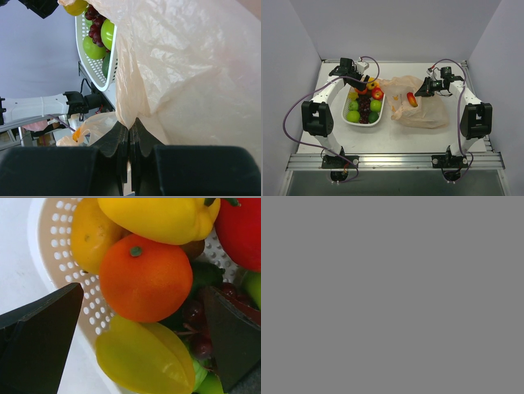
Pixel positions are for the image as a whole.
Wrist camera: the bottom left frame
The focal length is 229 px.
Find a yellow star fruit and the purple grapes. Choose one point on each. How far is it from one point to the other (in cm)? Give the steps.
Yellow star fruit: at (145, 363), depth ≈ 16.5 cm
Purple grapes: at (197, 318), depth ≈ 19.9 cm
Gap in the image plane ≈ 5.1 cm
Depth gap = 19.9 - 16.5 = 3.4 cm
Distance = √(gap in the image plane² + depth gap²) = √(5.1² + 3.4²) = 6.1 cm
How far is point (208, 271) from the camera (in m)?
0.226
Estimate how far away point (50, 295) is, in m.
0.120
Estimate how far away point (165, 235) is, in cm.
15.1
